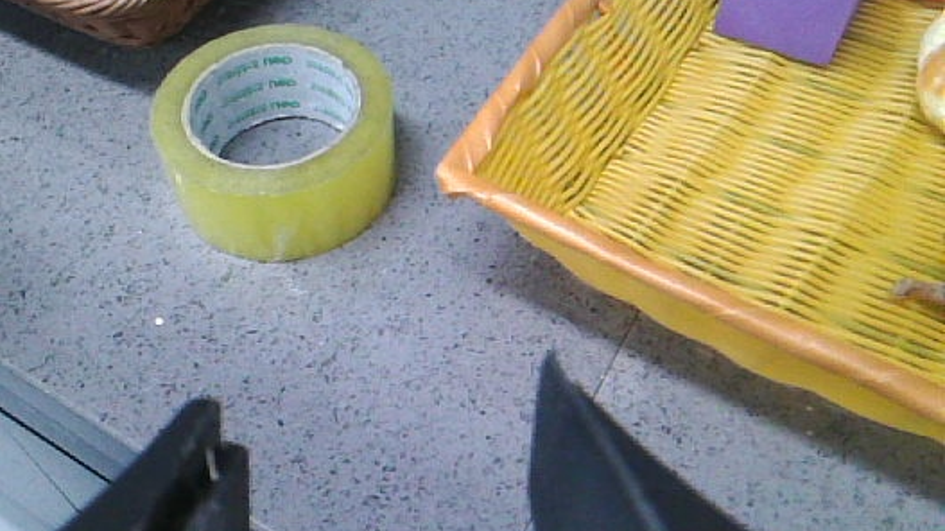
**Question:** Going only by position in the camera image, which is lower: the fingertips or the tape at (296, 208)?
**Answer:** the fingertips

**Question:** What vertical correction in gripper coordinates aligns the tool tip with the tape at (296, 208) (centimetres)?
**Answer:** 5.9 centimetres down

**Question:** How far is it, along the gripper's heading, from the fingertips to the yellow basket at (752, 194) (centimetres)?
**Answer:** 27.9 centimetres

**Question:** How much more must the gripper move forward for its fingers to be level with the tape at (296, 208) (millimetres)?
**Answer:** 255 millimetres

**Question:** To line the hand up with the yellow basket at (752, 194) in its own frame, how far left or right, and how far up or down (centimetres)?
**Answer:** 16.8 centimetres right / 6.1 centimetres down

